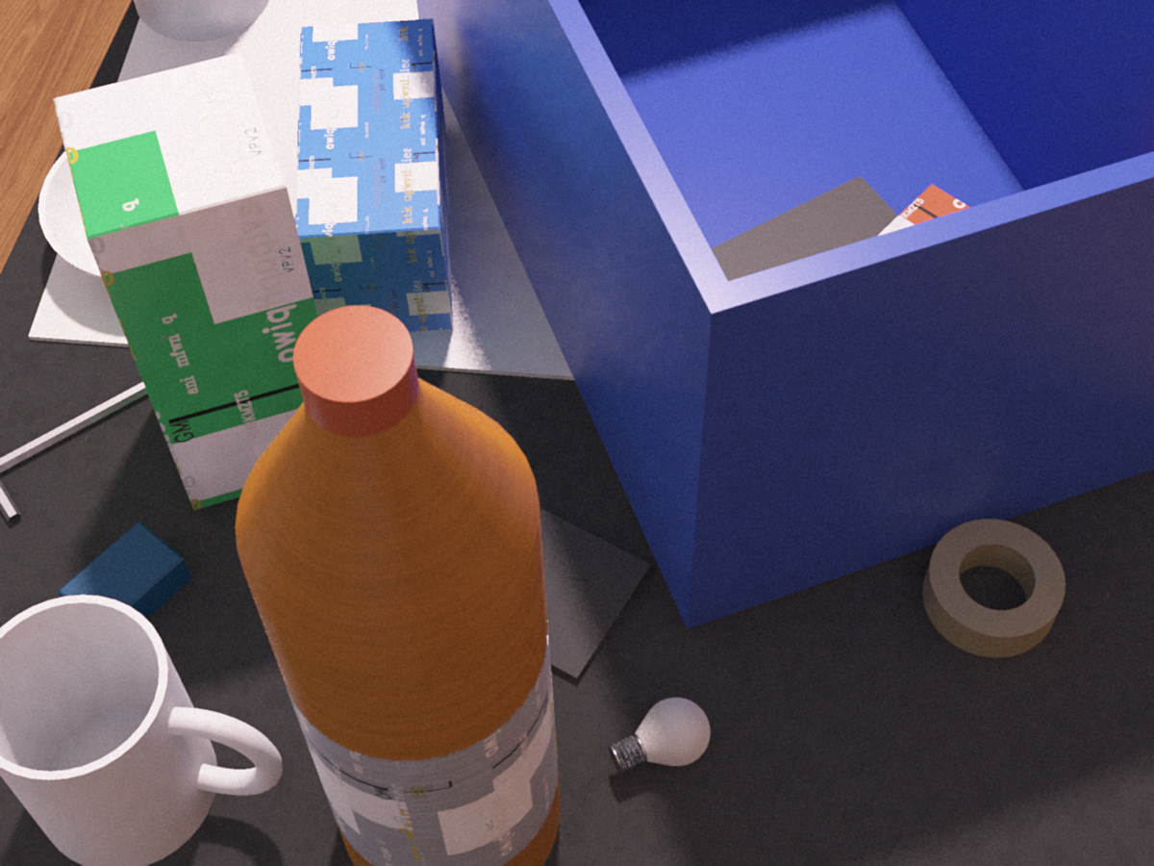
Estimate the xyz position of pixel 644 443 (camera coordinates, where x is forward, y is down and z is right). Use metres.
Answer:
(0.698, 0.004, 0.028)

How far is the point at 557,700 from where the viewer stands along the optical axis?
71.6 centimetres

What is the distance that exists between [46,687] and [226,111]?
0.24m

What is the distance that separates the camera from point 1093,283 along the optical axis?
61.8cm

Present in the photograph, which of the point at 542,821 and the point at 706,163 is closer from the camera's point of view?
the point at 542,821

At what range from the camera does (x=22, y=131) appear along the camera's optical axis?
5.782 feet

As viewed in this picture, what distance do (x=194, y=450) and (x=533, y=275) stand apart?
0.19 m

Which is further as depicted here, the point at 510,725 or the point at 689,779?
the point at 689,779

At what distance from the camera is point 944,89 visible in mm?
898

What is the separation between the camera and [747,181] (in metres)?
0.86

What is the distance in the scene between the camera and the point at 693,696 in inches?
28.17

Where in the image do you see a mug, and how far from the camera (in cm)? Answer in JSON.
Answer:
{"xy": [89, 709], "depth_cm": 70.6}

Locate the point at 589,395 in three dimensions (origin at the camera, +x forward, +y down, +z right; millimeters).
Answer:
(781, -17, 5)

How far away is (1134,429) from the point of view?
72.9 centimetres

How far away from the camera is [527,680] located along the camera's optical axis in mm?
539

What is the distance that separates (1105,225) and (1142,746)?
0.765ft

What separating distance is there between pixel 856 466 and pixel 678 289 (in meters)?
0.13

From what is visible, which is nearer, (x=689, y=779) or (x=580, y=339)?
(x=689, y=779)
